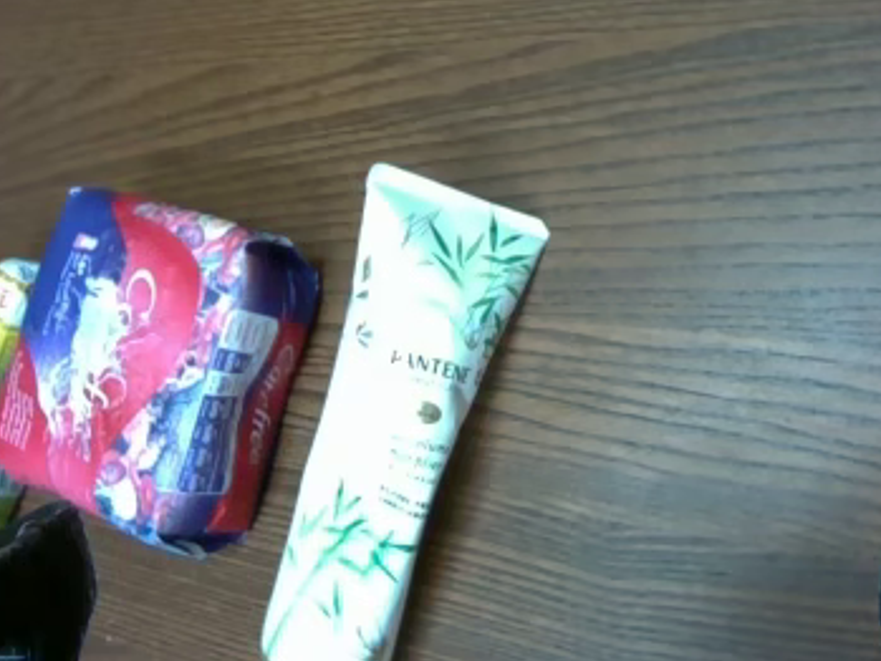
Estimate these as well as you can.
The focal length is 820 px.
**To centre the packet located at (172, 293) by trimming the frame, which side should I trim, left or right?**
right

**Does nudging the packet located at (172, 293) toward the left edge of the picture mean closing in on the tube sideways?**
no

